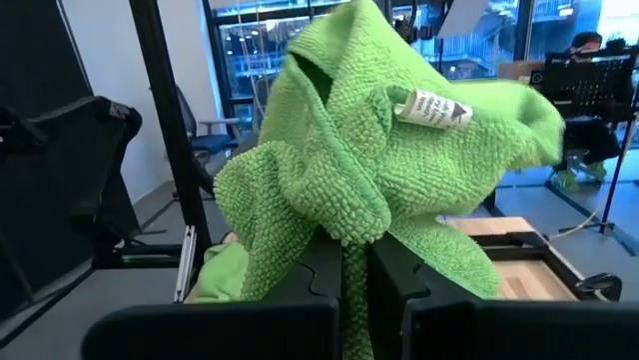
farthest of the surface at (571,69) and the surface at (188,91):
The surface at (188,91)
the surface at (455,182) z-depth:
0.10 meters
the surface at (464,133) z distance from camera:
0.11 meters
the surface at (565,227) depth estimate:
2.18 meters
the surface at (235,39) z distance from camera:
3.45 meters
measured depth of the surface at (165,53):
0.57 meters
